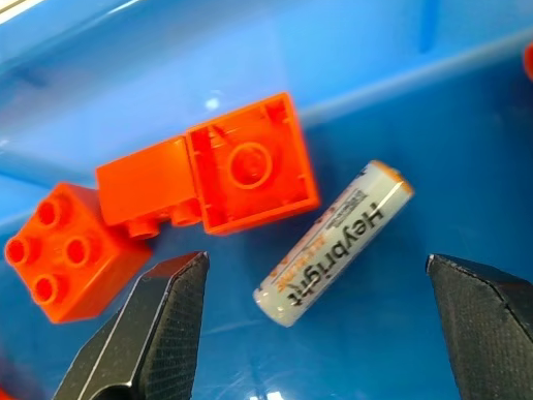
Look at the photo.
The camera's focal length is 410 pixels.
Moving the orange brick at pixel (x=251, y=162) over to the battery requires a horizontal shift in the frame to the right.
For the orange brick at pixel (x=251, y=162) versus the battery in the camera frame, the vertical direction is up.
